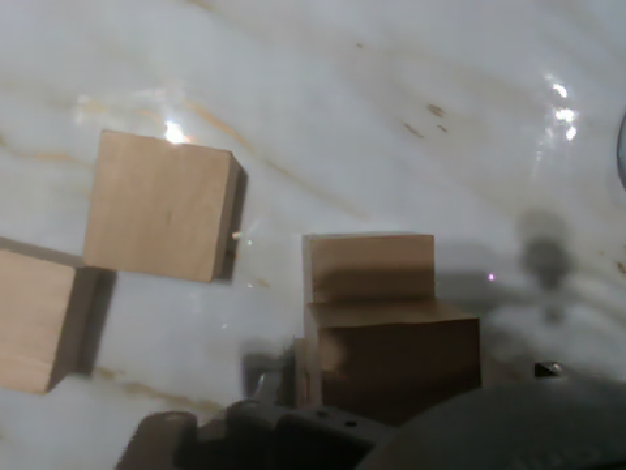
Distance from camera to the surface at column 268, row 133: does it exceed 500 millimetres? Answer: no
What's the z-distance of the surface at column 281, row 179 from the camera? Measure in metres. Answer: 0.323 metres, roughly.
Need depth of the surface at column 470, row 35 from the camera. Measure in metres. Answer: Roughly 0.332 metres.
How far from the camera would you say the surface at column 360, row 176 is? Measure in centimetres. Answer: That's 32.8 centimetres.
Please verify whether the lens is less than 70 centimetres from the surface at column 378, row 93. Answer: yes
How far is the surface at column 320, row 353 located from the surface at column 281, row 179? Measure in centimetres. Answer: Looks like 13.7 centimetres.
